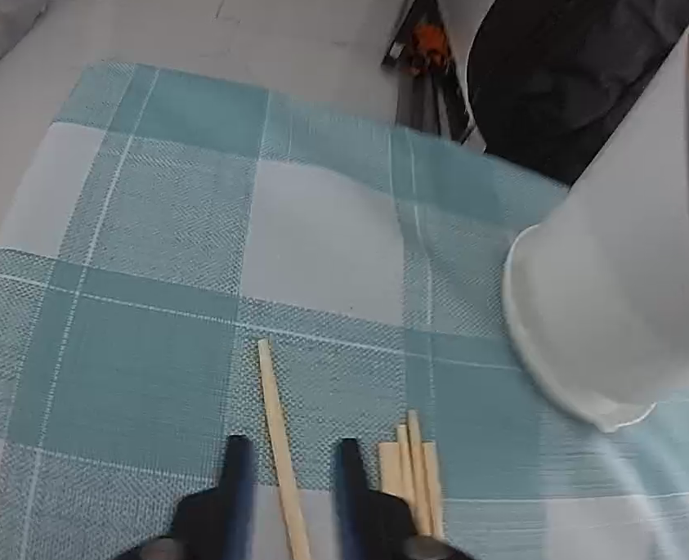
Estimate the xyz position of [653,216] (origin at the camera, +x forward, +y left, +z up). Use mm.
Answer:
(149, -106, 24)

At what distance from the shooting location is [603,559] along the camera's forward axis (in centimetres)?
18.8

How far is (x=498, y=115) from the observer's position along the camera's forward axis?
533mm

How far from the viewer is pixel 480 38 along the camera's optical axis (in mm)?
601

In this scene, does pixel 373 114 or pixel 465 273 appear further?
pixel 373 114

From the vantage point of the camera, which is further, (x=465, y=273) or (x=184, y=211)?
(x=465, y=273)

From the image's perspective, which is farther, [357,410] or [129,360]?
[357,410]

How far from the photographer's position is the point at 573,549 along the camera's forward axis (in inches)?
7.32

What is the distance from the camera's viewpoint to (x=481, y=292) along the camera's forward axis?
0.786 feet

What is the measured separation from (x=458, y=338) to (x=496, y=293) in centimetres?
4.0

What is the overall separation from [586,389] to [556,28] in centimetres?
40.2

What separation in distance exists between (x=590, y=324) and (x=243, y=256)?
0.144 meters

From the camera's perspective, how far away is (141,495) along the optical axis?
0.465 feet

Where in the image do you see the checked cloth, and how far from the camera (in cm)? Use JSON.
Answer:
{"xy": [145, 298], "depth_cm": 17.7}

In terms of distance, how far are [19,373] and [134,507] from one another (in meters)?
0.061

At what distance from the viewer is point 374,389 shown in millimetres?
193

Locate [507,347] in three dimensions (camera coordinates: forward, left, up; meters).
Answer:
(0.228, -0.077, -0.030)

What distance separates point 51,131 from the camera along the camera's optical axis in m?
0.199
